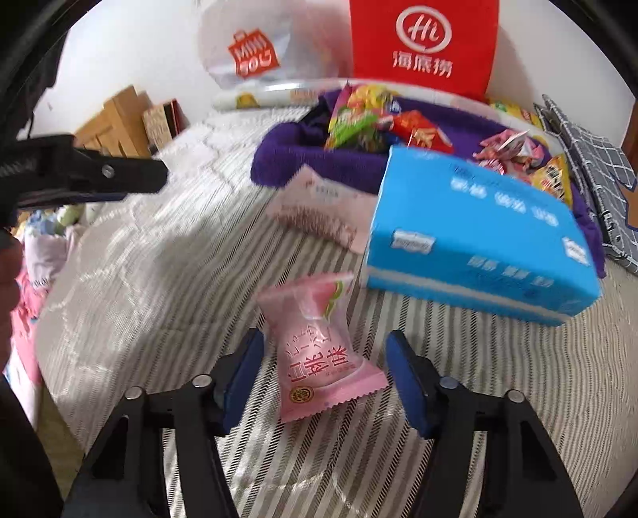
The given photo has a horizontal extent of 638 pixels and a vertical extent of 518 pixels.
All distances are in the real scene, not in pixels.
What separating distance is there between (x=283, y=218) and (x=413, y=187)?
98mm

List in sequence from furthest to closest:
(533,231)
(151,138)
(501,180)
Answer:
(151,138)
(501,180)
(533,231)

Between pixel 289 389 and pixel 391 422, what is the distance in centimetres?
5.6

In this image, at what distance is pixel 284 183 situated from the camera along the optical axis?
207mm

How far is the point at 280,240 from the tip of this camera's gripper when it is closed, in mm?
83

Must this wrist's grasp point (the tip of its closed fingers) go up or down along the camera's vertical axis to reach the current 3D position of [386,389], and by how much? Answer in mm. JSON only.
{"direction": "down", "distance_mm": 26}

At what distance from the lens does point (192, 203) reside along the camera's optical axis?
0.711 feet

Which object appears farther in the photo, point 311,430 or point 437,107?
point 437,107

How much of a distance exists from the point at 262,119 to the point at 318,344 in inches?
14.42

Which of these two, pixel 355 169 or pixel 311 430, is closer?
pixel 311 430

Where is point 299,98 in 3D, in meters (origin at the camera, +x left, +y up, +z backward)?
(0.039, 0.274, -0.322)

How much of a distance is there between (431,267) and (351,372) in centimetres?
6.2

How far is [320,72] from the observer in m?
0.317

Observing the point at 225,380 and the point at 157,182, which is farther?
the point at 157,182

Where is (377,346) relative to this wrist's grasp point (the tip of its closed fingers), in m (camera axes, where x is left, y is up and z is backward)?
(-0.028, -0.006, 0.000)

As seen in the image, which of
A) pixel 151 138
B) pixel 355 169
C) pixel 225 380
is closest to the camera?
pixel 225 380

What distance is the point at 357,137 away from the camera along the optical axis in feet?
0.596

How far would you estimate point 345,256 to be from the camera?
0.166 m

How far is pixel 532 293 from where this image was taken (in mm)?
99

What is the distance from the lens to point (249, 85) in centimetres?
33.4

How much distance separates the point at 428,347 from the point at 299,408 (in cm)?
7.8

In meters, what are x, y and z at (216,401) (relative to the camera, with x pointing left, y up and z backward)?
(0.034, -0.042, -0.065)

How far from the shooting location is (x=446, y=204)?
4.22 inches

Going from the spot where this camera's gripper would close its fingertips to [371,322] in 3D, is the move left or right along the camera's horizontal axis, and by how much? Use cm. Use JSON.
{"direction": "right", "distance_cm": 2.7}

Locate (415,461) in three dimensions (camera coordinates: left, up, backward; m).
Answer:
(-0.047, -0.098, -0.091)

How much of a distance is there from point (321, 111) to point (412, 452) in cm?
34.1

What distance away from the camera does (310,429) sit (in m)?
0.107
